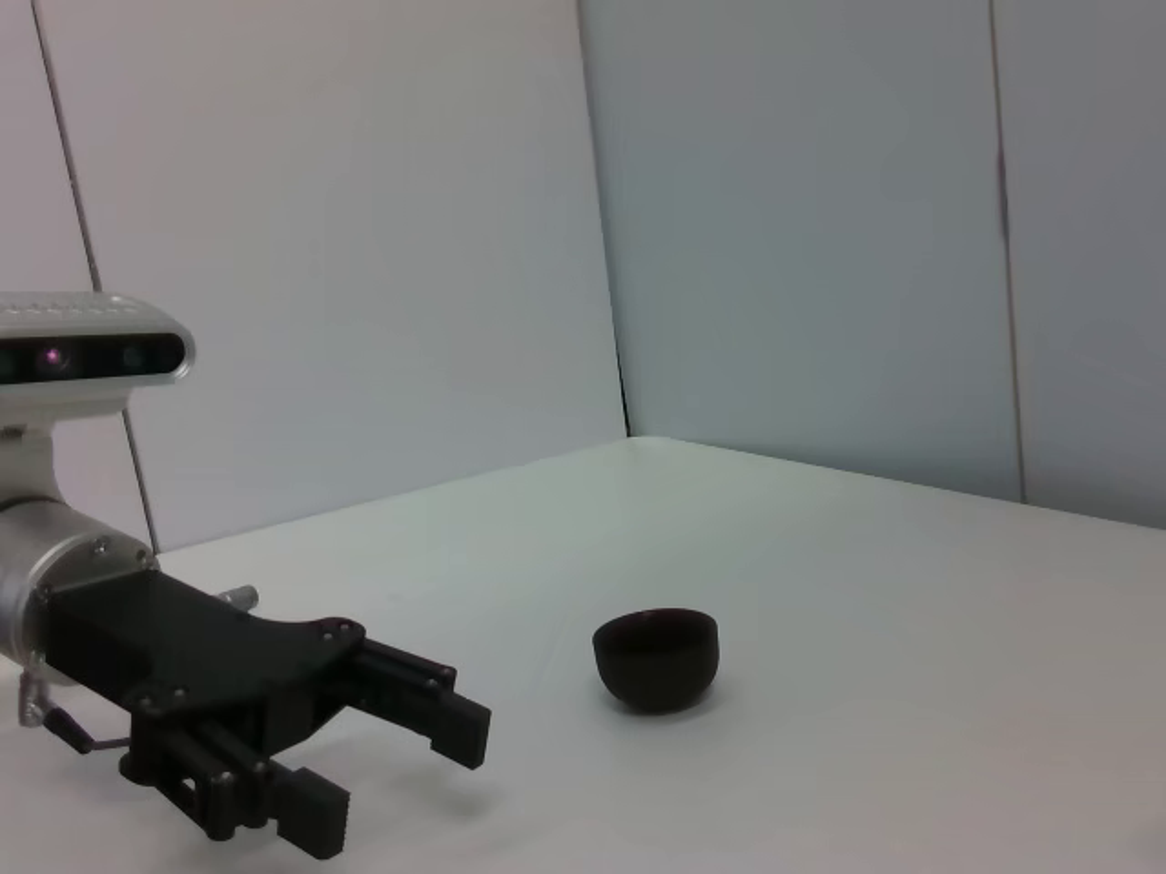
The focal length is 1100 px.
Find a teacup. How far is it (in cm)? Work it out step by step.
Location: (656, 658)
Endpoints: (596, 661), (718, 661)
Apparent span = 718 − 596 = 122 px
Physical span ≈ 4.9 cm
Depth = focal length × physical span / apparent span = 1100 × 4.9 / 122 = 44.2 cm
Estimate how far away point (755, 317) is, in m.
0.827
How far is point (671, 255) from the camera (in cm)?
88.8
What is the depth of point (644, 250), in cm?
91.5
